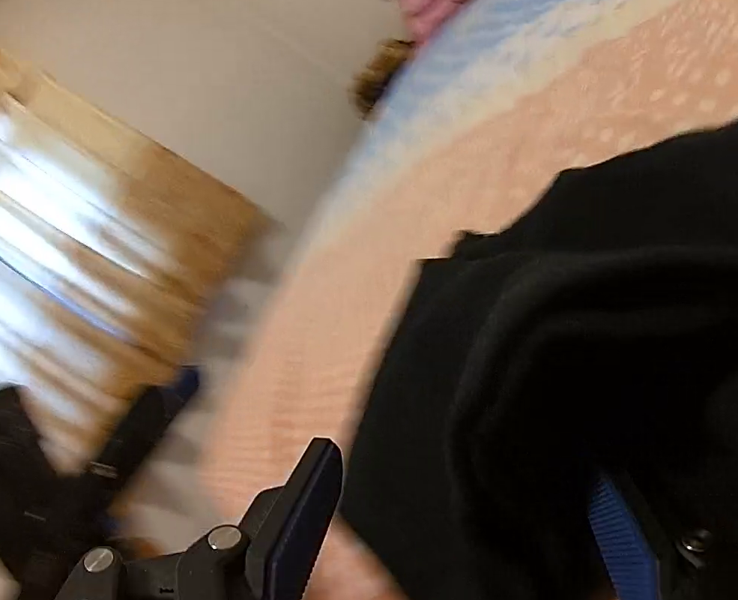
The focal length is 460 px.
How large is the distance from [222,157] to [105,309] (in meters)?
0.742

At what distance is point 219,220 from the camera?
5.301ft

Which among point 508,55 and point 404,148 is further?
point 404,148

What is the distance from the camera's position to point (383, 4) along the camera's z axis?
1677mm

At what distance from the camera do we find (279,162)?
183.0cm

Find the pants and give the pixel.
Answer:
[677, 372]

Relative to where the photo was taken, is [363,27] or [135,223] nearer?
[135,223]

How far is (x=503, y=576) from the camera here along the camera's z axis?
0.368 ft

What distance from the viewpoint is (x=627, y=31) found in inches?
10.78

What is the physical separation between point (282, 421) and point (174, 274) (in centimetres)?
118.4

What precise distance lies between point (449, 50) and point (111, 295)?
1241 millimetres

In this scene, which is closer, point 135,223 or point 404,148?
point 404,148

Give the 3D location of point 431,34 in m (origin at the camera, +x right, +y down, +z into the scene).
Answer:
(0.159, -0.837, 1.273)

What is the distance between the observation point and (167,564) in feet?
0.239

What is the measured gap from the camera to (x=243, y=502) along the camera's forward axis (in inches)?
18.38

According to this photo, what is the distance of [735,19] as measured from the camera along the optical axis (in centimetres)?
16.2

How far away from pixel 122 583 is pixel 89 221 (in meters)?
1.648

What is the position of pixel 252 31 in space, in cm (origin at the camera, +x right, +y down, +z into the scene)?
(-62.0, -128.1, 191.1)
